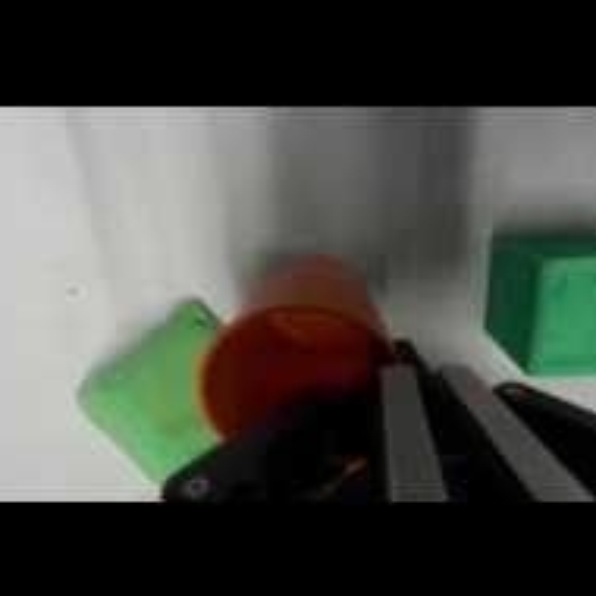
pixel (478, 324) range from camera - 8.4 inches.
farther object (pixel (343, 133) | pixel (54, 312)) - Pixel (54, 312).
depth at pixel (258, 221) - 8.1 inches.
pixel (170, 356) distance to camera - 7.8 inches.
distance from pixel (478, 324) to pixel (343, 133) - 5.1 inches.
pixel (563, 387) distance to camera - 8.6 inches.
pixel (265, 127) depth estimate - 7.5 inches.
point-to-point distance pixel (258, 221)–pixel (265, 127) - 1.8 inches.
